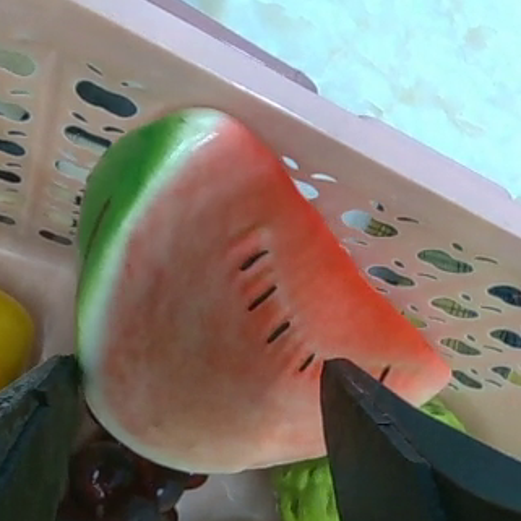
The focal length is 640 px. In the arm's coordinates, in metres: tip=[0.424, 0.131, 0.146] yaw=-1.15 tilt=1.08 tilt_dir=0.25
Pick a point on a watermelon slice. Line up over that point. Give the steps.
Watermelon slice: at (221, 291)
Where the gripper would land: (192, 368)
Offset right in the picture ≈ 0.002 m
Offset up in the picture ≈ 0.017 m
Picture right, in the arm's axes = (cos(yaw), sin(yaw)) = (cos(-1.15), sin(-1.15)) = (0.408, -0.913)
Picture up, in the arm's axes = (-sin(yaw), cos(yaw)) = (0.913, 0.408)
Move = offset right * picture right + offset up * picture up = 0.002 * (0.408, -0.913) + 0.017 * (0.913, 0.408) = (0.016, 0.005) m
Target = tip + move = (0.424, 0.131) + (0.016, 0.005) = (0.440, 0.136) m
Distance to move = sqrt(0.016^2 + 0.005^2) = 0.017 m
Already lined up (within 0.02 m)? 0.017 < 0.02, so yes
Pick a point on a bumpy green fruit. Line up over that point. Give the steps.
Bumpy green fruit: at (304, 490)
Where the gripper would land: (192, 368)
Offset right in the picture ≈ 0.064 m
Offset up in the picture ≈ -0.042 m
Picture right, in the arm's axes = (cos(yaw), sin(yaw)) = (cos(-1.15), sin(-1.15)) = (0.408, -0.913)
Picture up, in the arm's axes = (-sin(yaw), cos(yaw)) = (0.913, 0.408)
Move = offset right * picture right + offset up * picture up = 0.064 * (0.408, -0.913) + (-0.042) * (0.913, 0.408) = (-0.012, -0.076) m
Target = tip + move = (0.424, 0.131) + (-0.012, -0.076) = (0.412, 0.055) m
Distance to move = sqrt((-0.012)^2 + (-0.076)^2) = 0.077 m
Already lined up (within 0.02 m)? 0.077 >= 0.02, so no
